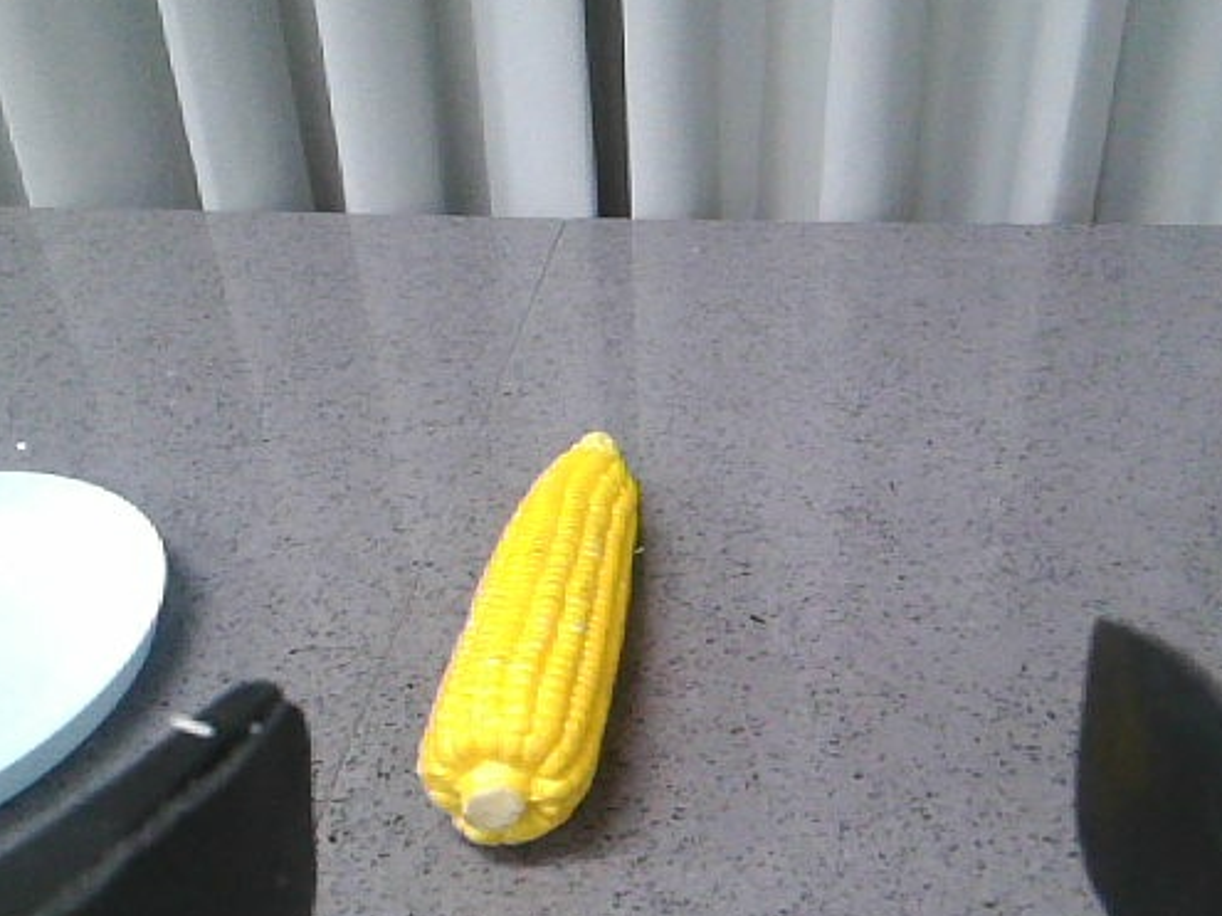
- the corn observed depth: 0.316 m
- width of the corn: 0.045 m
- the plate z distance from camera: 0.441 m
